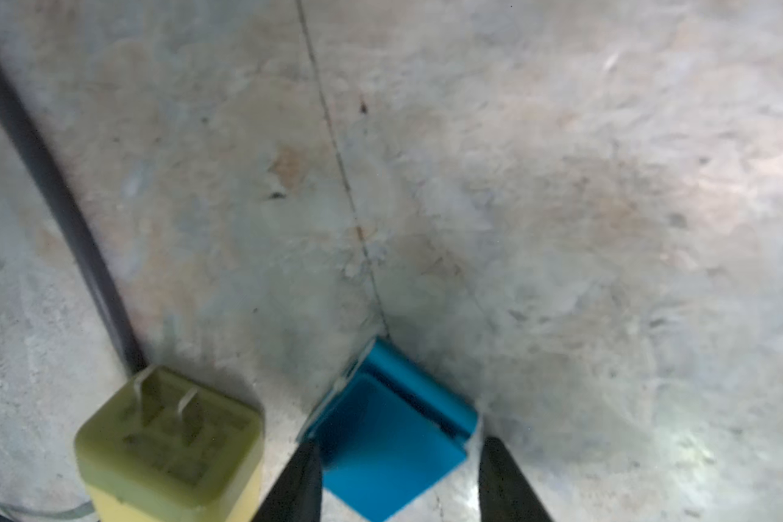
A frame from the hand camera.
Measure the sideways offset of the yellow charger plug at (169, 461) from the jaws.
A) right by 5.6cm
B) left by 5.6cm
Answer:
B)
